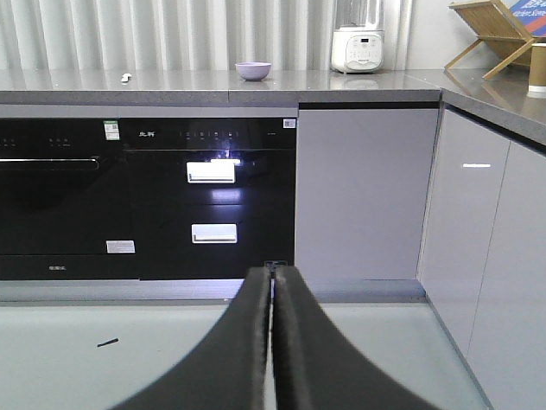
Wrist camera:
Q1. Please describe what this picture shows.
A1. The picture shows a kitchen with black and grey cabinetry beneath a long countertop holding a bowl, a white appliance and a wooden rack, with a dark gripper-like shape in the foreground.

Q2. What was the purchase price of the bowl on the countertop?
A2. The price of the bowl cannot be determined from the photograph.

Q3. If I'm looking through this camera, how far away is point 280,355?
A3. approximately 0.10 metres

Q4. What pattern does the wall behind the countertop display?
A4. Vertical panel lines

